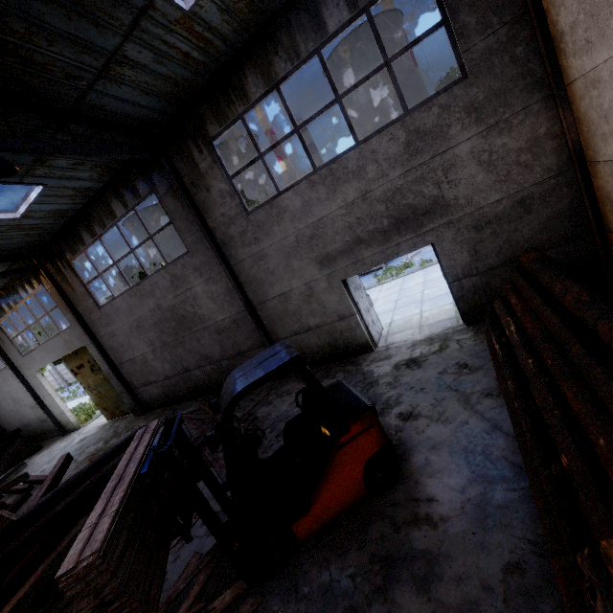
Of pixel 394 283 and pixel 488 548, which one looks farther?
pixel 394 283

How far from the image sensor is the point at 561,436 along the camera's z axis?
9.46 feet

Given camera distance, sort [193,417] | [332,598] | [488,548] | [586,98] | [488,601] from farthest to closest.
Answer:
[193,417]
[586,98]
[332,598]
[488,548]
[488,601]

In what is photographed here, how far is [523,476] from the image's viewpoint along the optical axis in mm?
3629

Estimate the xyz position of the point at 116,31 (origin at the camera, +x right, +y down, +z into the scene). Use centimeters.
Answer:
(-325, -471, 524)

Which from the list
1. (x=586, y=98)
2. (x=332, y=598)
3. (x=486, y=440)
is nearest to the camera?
(x=332, y=598)

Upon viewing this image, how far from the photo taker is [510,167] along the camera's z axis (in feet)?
19.3

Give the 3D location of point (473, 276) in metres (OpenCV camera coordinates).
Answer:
(3.74, -0.67, 6.86)

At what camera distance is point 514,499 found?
345 centimetres

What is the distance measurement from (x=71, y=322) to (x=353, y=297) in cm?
1236

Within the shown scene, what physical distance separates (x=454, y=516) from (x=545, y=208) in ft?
18.9

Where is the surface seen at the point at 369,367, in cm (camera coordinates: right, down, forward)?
(160, 155, 781)

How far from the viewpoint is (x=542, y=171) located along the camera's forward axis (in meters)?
5.75

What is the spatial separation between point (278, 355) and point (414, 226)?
4597 millimetres

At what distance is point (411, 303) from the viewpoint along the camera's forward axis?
10.8m

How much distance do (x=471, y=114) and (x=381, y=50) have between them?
2.15 m

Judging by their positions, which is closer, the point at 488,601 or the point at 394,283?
the point at 488,601

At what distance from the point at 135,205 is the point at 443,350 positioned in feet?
32.0

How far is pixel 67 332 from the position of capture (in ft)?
44.4

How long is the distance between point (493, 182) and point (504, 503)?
5.56 m

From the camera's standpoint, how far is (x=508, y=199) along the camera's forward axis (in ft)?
20.0

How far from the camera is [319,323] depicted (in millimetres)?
8750

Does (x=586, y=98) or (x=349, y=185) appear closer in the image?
(x=586, y=98)
